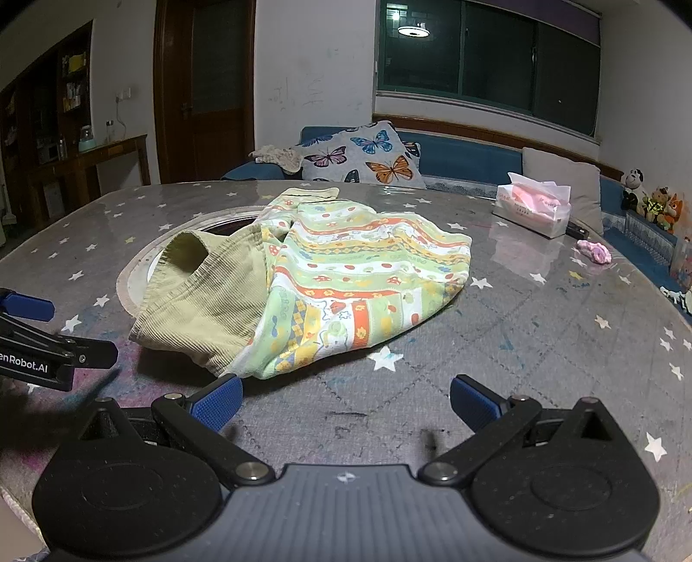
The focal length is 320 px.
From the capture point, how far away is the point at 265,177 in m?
1.339

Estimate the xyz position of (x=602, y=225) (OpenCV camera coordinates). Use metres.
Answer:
(1.638, -0.475, 1.525)

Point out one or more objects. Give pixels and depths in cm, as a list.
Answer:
- blue sofa [458, 159]: 170.3 cm
- crumpled patterned baby trousers [346, 276]: 26.5 cm
- butterfly cushion [361, 156]: 152.3 cm
- pink tissue pack [534, 210]: 44.2 cm
- grey star-printed tablecloth [540, 346]: 22.6 cm

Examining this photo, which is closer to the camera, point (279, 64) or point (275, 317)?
point (275, 317)

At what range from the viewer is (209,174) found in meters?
2.244

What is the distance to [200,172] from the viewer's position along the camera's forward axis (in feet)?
7.349

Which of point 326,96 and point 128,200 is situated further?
point 326,96

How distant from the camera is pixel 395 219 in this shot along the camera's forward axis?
0.374 m

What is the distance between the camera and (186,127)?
6.897ft

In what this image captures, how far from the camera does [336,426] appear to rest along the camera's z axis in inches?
6.65

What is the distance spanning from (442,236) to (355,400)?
270 mm

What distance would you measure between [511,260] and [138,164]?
109.88 inches

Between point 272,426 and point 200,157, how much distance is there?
2.593m

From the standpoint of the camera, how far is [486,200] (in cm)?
59.6

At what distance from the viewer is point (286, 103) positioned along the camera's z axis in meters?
1.780

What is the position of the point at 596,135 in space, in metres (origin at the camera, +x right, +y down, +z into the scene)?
(2.298, -1.500, 1.977)

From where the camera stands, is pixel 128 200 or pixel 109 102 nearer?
pixel 128 200

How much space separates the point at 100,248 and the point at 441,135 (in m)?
1.972
